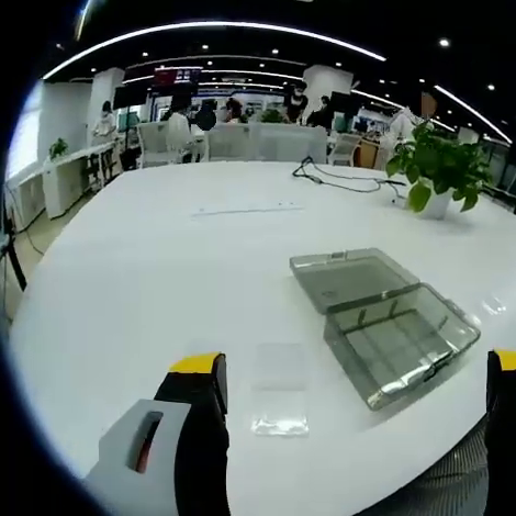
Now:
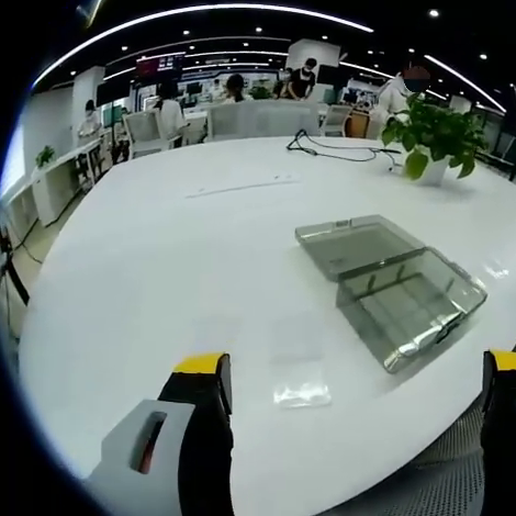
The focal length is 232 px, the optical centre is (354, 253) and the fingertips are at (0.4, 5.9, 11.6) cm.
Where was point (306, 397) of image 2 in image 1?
[283, 426]
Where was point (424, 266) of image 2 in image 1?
[418, 302]
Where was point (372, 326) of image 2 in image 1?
[357, 362]
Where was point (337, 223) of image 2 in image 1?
[333, 255]
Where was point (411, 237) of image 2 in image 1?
[406, 272]
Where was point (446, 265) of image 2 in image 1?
[440, 302]
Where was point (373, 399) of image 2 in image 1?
[354, 433]
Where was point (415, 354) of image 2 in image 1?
[400, 392]
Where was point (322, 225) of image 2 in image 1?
[317, 256]
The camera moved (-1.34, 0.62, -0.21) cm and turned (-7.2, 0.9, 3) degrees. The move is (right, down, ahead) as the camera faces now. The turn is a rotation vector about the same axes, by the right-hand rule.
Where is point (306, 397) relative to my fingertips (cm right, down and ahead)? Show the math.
In image 1: (283, 426)
Lens distortion: too large to triangulate
Depth by eye ≈ 17.6 cm
Right of the camera ≈ -4.4 cm
Down from the camera ≈ 12.9 cm
Offset = (right, down, depth) − fingertips = (-4.4, 12.9, 17.6) − (0.4, 5.9, 11.6) = (-4.8, 7.0, 6.0) cm
Between the fingers? no
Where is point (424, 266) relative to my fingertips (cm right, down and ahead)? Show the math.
In image 1: (418, 302)
Lens distortion: small
With the camera's turn undone = (418, 302) rotated by (7.2, -0.9, -3) degrees = (415, 269)
Shift in x = 415 − 424 = -9 px, too small to triangulate
Depth by eye ≈ 33.7 cm
Right of the camera ≈ 10.4 cm
Down from the camera ≈ 1.9 cm
Offset = (right, down, depth) − fingertips = (10.4, 1.9, 33.7) − (0.4, 5.9, 11.6) = (10.0, -4.0, 22.1) cm
Between the fingers? no
